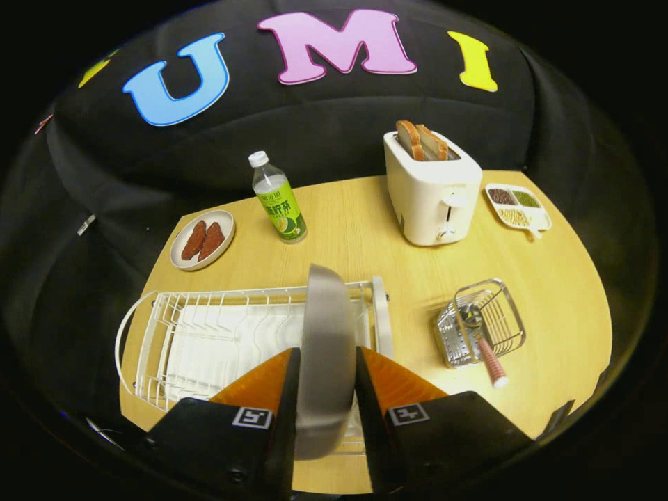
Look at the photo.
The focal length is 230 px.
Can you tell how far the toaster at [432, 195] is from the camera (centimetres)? Around 28.0 centimetres.
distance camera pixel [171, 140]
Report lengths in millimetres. Around 412 millimetres.
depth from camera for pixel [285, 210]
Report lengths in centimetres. Around 36.5 centimetres.
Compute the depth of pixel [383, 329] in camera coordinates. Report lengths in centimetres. Around 19.1 centimetres.
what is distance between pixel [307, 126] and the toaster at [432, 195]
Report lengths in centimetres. Around 38.2 centimetres.
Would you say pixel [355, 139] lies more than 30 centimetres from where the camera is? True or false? True.
